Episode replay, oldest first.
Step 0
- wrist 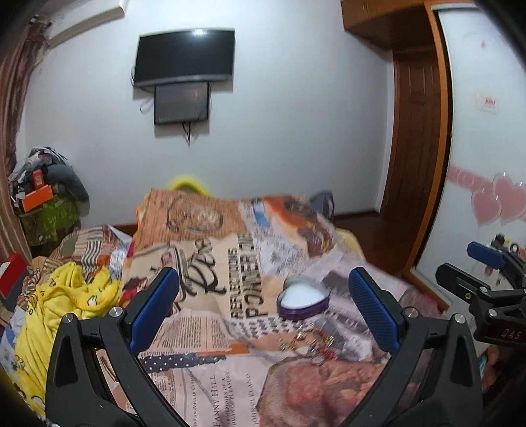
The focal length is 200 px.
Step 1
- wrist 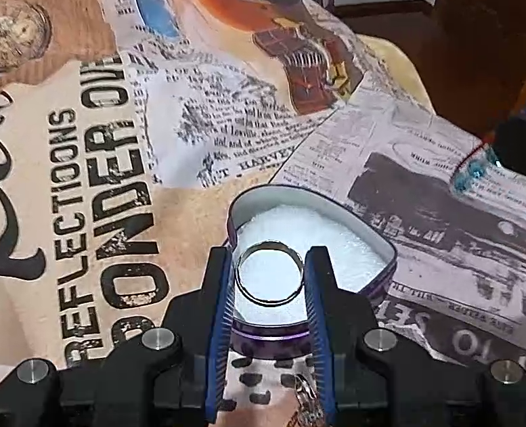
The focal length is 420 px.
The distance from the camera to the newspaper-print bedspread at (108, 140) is 0.30 metres.
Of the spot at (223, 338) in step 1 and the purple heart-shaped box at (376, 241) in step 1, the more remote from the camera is the purple heart-shaped box at (376, 241) in step 1.
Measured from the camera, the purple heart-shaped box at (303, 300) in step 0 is 0.35 metres away.
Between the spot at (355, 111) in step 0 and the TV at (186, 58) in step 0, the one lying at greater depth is the spot at (355, 111) in step 0.
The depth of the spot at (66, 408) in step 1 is 0.07 metres.
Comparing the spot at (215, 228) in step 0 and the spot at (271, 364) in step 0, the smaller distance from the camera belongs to the spot at (271, 364) in step 0.
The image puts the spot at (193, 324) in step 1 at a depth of 0.09 metres.
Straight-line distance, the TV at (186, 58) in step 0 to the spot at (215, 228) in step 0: 1.24 metres.
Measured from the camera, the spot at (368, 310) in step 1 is 0.10 metres away.
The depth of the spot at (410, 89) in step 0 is 1.36 metres.
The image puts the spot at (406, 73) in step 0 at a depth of 1.33 metres.
